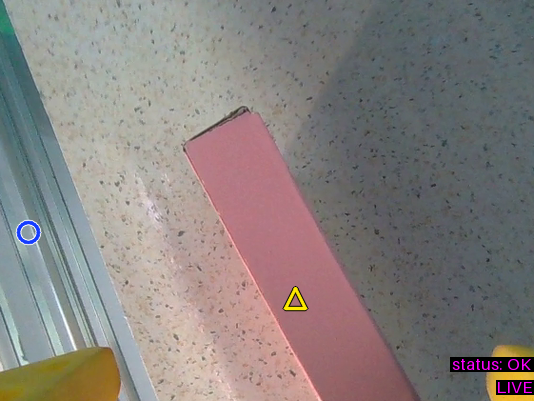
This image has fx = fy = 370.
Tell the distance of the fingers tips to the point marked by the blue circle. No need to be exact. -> 11 inches.
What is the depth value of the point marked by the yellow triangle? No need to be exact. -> 5 inches.
